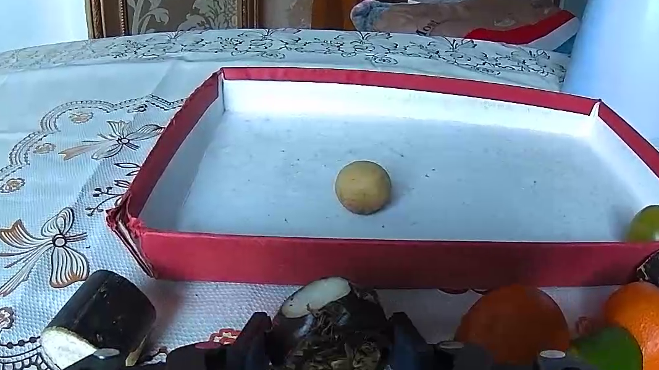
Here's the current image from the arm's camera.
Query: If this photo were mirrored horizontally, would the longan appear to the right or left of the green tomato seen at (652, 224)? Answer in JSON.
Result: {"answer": "right"}
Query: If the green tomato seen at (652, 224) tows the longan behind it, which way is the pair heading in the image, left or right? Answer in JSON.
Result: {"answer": "right"}
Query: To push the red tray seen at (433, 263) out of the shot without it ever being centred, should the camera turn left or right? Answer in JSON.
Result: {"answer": "left"}
